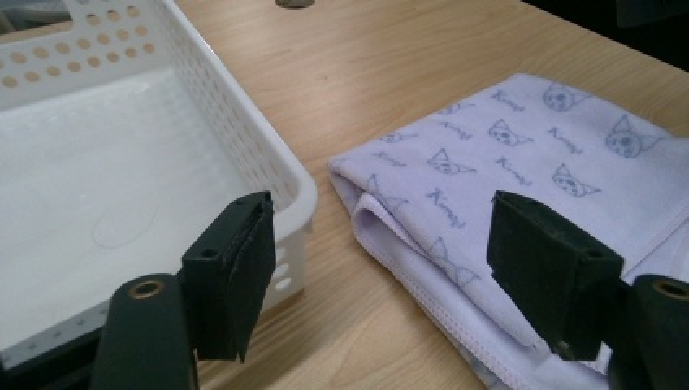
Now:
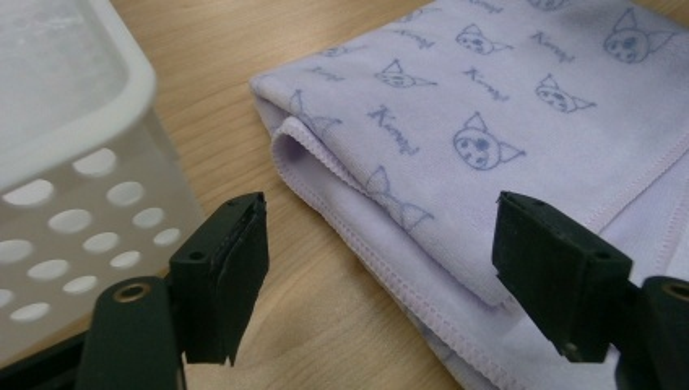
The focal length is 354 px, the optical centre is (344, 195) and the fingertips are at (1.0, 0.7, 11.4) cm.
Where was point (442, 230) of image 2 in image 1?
[487, 288]
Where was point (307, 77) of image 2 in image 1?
[377, 161]
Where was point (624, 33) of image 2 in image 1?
[622, 133]
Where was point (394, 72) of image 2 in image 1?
[442, 159]
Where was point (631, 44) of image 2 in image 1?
[627, 143]
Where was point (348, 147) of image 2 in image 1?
[415, 221]
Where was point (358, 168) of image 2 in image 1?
[423, 238]
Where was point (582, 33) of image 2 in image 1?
[588, 130]
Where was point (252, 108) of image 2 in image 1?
[327, 179]
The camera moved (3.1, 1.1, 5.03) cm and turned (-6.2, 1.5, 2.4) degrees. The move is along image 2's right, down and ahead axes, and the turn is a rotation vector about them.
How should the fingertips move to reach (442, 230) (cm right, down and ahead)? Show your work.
In image 1: (487, 288)
Lens distortion: small
Corrected for the turn = (487, 288) rotated by (6.2, -1.5, -2.4) degrees = (476, 242)
Parallax in x = 476 - 442 = 34 px
Pixels from centre = 476 - 344 = 132 px
Depth = (focal length * move right - pixels from centre * move ahead) / parallax = (354 * 3.1 - 132 * 5.03) / 34 = (1097.4 - 663.96) / 34 = 433.44 / 34 = 12.7 cm
Right of the camera = (x - centre x) * depth / focal length = (442 - 344) * 12.7 / 354 = 3.5 cm
Down from the camera = (y - centre y) * depth / focal length = (230 - 195) * 12.7 / 354 = 1.3 cm
Offset = (right, down, depth) - fingertips = (3.5, 1.3, 12.7) - (1.0, 0.7, 11.4) = (2.5, 0.6, 1.3) cm
Between the fingers? maybe
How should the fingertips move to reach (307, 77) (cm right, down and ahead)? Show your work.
In image 1: (377, 161)
Lens distortion: small
Corrected for the turn = (377, 161) rotated by (6.2, -1.5, -2.4) degrees = (366, 121)
Parallax in x = 366 - 307 = 59 px
Pixels from centre = 366 - 344 = 22 px
Depth = (focal length * move right - pixels from centre * move ahead) / parallax = (354 * 3.1 - 22 * 5.03) / 59 = (1097.4 - 110.66) / 59 = 986.74 / 59 = 16.7 cm
Right of the camera = (x - centre x) * depth / focal length = (307 - 344) * 16.7 / 354 = -1.7 cm
Down from the camera = (y - centre y) * depth / focal length = (77 - 195) * 16.7 / 354 = -5.6 cm
Offset = (right, down, depth) - fingertips = (-1.7, -5.6, 16.7) - (1.0, 0.7, 11.4) = (-2.7, -6.3, 5.3) cm
Between the fingers? no
